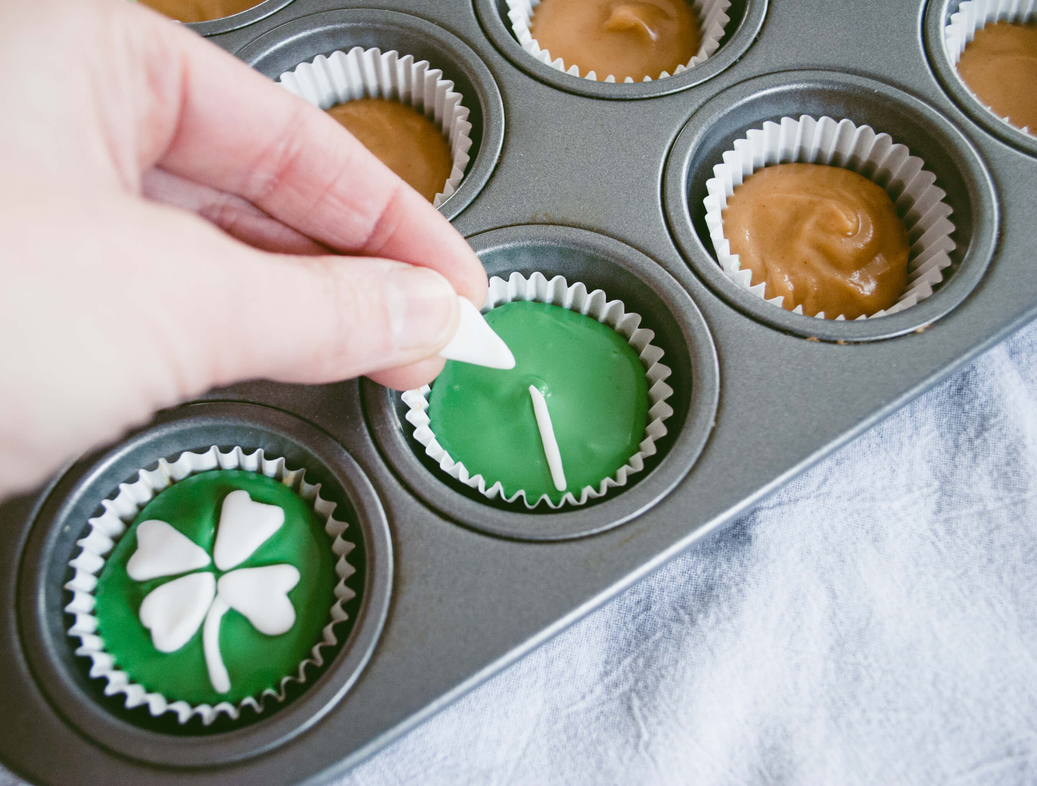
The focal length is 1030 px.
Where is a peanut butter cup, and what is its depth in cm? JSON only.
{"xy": [819, 238], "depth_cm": 22.5}
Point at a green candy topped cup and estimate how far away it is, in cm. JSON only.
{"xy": [211, 586], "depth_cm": 18.8}
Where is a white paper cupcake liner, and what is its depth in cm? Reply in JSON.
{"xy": [120, 524], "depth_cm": 19.6}
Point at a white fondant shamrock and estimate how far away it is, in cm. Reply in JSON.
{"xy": [203, 587], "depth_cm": 18.7}
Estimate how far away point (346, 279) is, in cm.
16.4
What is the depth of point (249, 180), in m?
0.19
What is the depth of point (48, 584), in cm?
18.4
